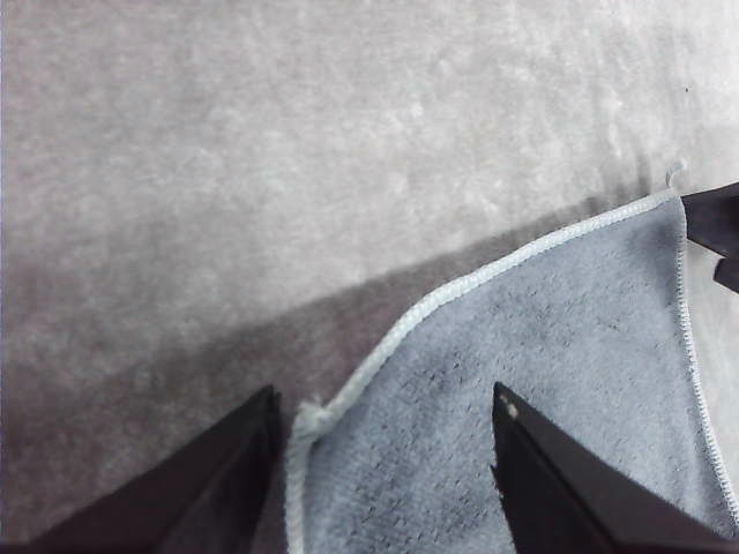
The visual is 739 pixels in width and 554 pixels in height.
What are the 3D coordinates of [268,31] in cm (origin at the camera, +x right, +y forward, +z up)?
(-3.1, 13.9, 6.4)

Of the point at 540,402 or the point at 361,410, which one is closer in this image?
the point at 361,410

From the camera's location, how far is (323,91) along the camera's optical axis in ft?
0.487

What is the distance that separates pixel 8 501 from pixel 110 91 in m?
0.083

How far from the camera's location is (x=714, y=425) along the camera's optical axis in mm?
302

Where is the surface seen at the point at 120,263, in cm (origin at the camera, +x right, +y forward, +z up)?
(-5.5, 11.0, 0.3)

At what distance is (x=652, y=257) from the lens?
0.857 ft

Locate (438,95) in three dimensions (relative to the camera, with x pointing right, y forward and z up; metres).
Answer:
(0.018, 0.179, 0.062)

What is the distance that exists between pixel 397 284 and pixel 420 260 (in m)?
0.013

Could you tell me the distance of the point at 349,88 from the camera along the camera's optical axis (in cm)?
15.5

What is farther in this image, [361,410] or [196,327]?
[361,410]

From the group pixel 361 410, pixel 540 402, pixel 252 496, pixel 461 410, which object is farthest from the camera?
pixel 540 402

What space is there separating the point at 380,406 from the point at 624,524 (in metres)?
0.083

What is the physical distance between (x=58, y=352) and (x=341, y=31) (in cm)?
11.3

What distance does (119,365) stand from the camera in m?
0.108

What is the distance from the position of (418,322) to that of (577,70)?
6.14 inches

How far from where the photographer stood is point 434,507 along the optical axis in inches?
6.25

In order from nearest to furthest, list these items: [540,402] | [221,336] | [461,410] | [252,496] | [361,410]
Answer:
[252,496] → [221,336] → [361,410] → [461,410] → [540,402]

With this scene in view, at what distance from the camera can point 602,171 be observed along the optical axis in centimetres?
24.6

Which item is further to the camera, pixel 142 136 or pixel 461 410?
pixel 461 410

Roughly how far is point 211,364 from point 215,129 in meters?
0.056

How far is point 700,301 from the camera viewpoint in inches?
12.05

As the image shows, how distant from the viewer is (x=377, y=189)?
0.157 m
